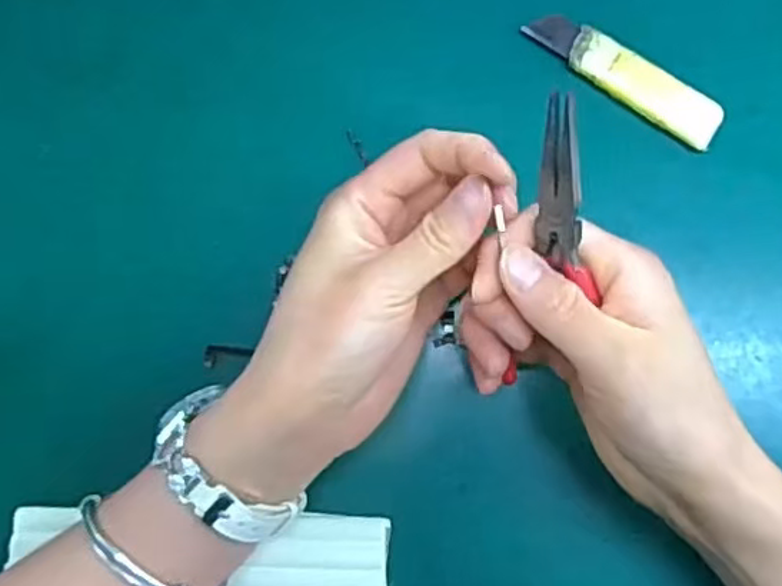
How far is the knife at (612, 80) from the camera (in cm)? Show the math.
Edge pixels: (536, 19), (716, 135)
True size across the line of sight ≈ 10.6 cm
Size in pixels = sqrt((716 - 536)^2 + (135 - 19)^2) = 214 px
Focal length ≈ 830 px
Depth = focal length * true size / size in pixels = 830 * 10.6 / 214 = 41.1 cm
